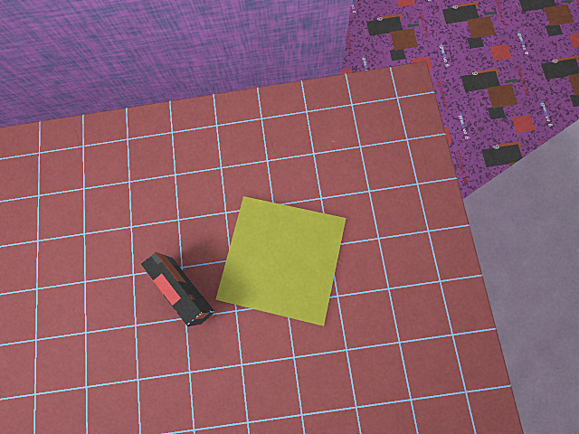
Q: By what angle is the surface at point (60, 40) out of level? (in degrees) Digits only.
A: 90
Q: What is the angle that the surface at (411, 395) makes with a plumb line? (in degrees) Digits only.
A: 90
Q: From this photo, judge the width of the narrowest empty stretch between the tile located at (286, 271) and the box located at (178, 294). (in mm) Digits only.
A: 7
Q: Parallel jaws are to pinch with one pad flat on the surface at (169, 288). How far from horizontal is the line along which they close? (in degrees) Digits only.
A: 90
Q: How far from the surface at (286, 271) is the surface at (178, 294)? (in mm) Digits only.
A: 95
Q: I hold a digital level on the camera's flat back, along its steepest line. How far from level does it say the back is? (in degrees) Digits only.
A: 14
